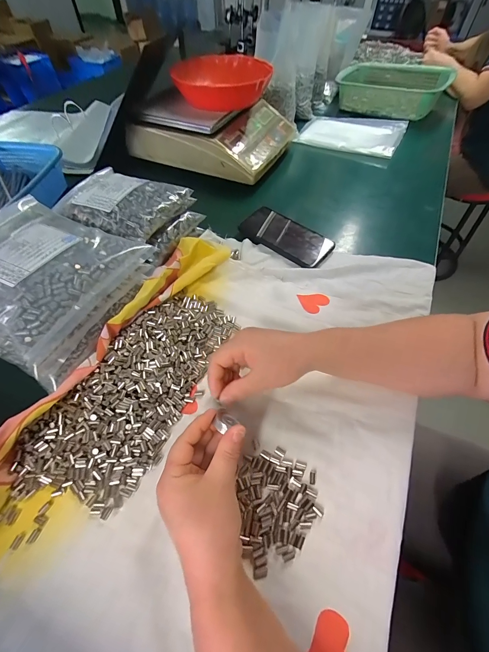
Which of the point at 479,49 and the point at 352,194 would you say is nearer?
the point at 352,194

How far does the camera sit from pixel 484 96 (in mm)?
855

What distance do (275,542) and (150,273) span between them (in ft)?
1.13

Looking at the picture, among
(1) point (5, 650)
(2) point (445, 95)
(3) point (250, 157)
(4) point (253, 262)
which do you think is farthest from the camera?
(2) point (445, 95)

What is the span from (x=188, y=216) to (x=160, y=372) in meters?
0.27

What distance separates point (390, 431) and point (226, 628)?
9.04 inches

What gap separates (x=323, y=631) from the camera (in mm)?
223

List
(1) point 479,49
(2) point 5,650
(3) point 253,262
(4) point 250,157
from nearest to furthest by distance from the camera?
(2) point 5,650 < (3) point 253,262 < (4) point 250,157 < (1) point 479,49

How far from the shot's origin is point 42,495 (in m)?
0.28

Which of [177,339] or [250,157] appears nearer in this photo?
[177,339]

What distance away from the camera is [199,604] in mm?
193

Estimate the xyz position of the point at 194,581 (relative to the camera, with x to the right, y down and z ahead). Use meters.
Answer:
(-0.035, 0.179, 0.200)

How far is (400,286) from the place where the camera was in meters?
0.44

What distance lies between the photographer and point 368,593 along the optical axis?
0.24 m

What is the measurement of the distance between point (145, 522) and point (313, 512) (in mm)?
159

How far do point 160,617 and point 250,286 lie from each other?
1.209 feet

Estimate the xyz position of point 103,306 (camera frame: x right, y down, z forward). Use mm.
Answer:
(-175, -24, 352)

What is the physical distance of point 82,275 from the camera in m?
0.32

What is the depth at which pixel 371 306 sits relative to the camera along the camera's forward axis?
41.6cm

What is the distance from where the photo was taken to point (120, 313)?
1.184 ft

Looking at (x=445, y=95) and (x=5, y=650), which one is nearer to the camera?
(x=5, y=650)

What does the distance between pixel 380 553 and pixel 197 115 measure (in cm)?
76.0

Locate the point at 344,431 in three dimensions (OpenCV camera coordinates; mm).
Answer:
(110, 117, 315)
